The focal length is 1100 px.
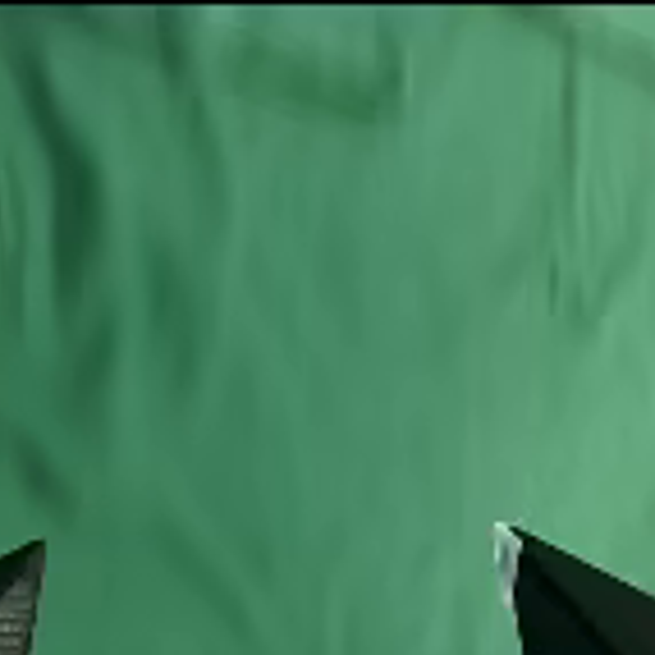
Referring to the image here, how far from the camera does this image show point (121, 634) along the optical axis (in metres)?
0.379

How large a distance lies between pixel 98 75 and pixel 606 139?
12.08 inches

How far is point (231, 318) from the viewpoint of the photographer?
0.394 m

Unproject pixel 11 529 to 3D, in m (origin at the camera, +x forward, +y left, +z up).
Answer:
(0.338, 0.099, -0.063)

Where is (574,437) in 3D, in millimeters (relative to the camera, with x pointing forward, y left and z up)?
(593, -132, -59)

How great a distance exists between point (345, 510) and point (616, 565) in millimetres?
260

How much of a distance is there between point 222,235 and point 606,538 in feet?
1.181

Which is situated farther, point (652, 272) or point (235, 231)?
point (652, 272)

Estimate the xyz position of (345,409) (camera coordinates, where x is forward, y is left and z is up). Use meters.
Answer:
(0.450, -0.007, -0.034)

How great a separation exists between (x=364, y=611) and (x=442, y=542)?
5.7 centimetres

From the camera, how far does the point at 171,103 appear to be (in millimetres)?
362

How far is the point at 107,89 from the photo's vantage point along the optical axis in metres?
0.343

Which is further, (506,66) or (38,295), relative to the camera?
(506,66)

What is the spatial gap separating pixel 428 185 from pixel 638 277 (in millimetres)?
197

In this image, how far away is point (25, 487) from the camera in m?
0.340

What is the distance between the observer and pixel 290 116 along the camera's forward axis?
15.85 inches

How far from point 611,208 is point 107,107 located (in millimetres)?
317

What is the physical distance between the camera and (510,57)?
0.493m

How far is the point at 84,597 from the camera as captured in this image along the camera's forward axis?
364mm

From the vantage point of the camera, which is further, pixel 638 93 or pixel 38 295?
pixel 638 93

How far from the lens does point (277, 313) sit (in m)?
0.411
